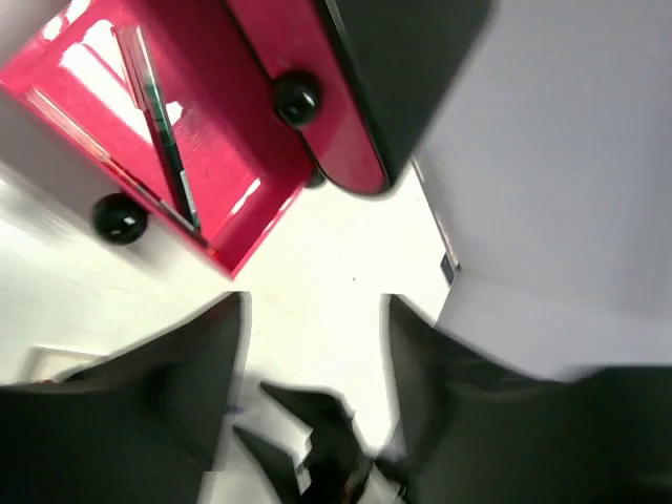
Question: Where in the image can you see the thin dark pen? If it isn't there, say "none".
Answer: x=161, y=130

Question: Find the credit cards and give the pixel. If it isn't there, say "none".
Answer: none

